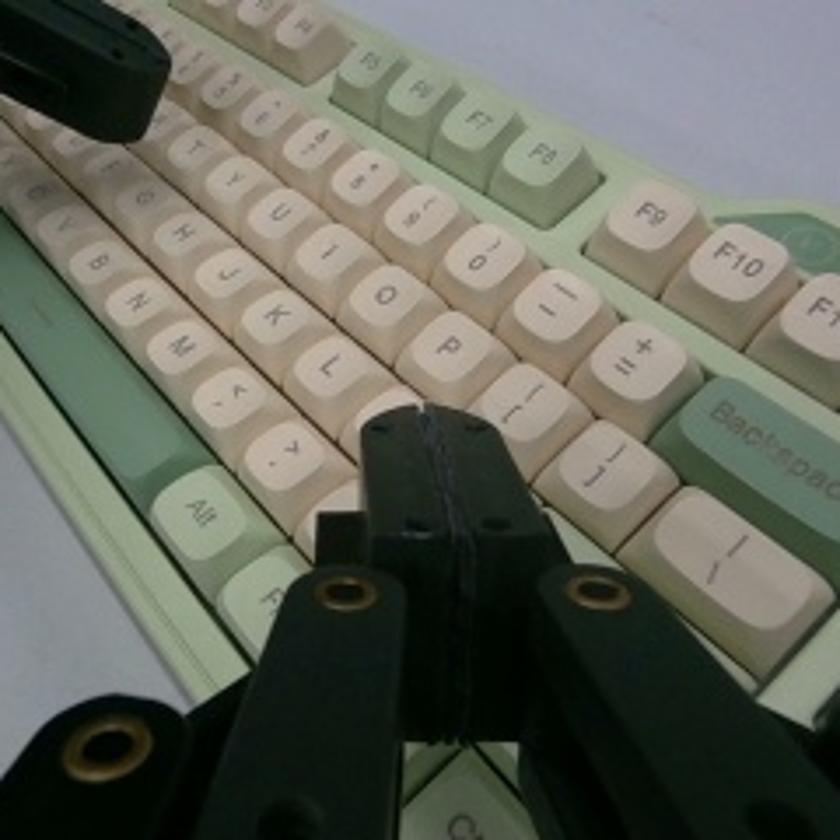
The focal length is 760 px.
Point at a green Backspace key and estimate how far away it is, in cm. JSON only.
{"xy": [782, 470], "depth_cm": 11.8}
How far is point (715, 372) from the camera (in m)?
0.14
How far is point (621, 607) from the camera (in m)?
0.07
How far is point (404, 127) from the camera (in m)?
0.18
